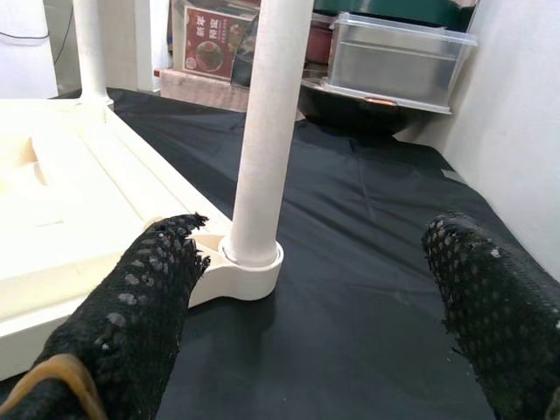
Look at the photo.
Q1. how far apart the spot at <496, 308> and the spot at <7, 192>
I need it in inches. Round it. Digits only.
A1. 17

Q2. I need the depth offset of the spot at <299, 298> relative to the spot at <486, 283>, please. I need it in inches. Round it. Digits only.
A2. 9

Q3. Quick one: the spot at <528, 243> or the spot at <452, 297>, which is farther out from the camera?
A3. spot at <528, 243>

